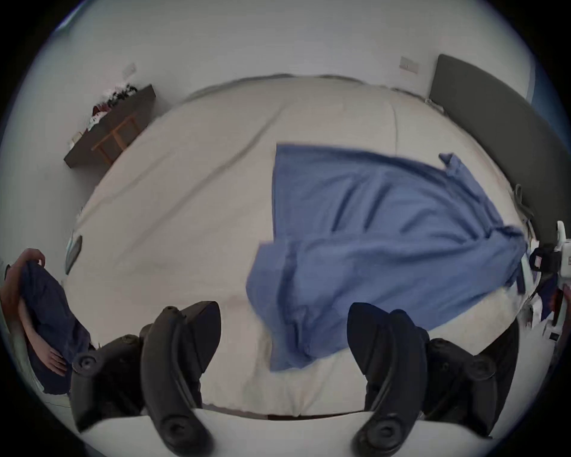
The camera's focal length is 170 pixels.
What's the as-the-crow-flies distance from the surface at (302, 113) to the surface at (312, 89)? 35.0 centimeters
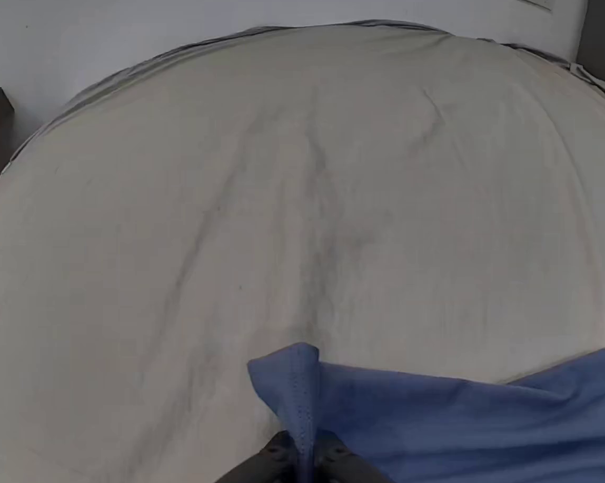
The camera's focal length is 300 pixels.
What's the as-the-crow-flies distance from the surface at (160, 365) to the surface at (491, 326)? 21.6 centimeters
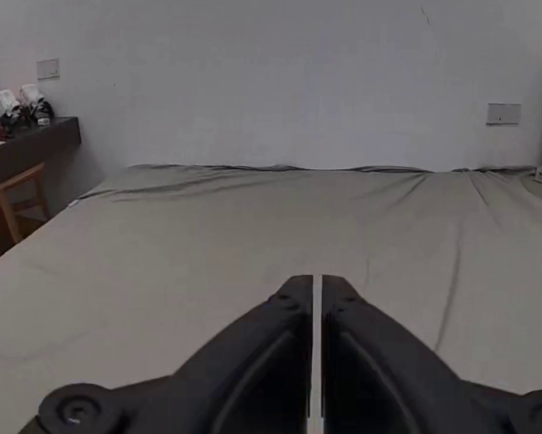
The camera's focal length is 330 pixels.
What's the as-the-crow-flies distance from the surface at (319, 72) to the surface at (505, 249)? 90.6 centimeters
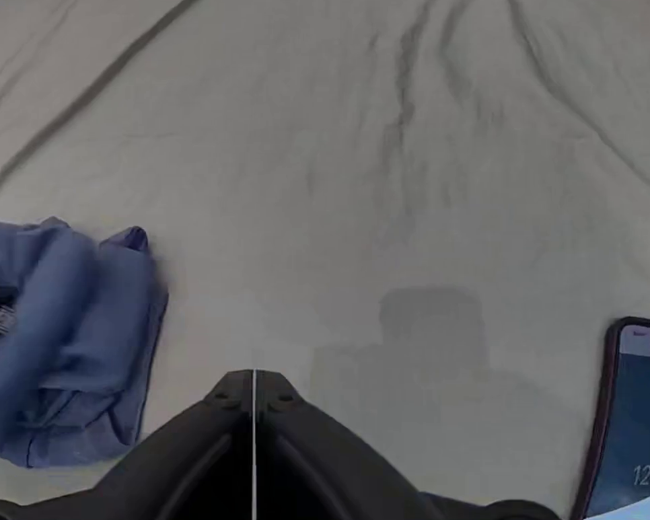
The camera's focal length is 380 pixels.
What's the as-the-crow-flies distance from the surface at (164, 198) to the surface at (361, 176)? 13.6 centimeters
